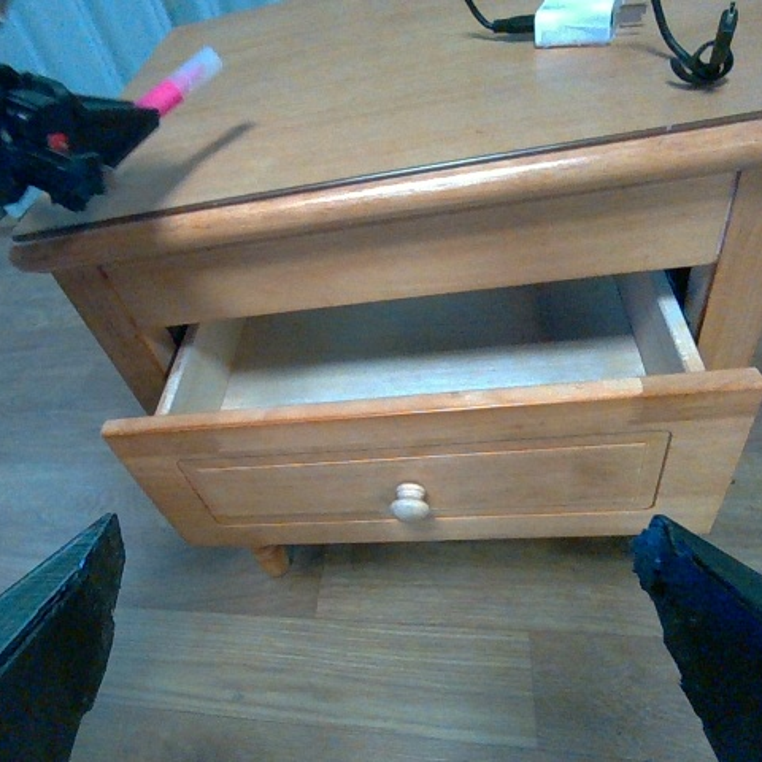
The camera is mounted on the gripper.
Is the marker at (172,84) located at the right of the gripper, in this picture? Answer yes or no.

No.

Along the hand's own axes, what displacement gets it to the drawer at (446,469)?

Right by 6.6 cm, then down by 15.6 cm, then forward by 22.1 cm.

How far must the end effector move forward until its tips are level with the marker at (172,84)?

32.5 cm.

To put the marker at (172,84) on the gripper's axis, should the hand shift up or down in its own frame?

Up.

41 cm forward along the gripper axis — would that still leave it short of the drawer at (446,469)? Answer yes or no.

No.

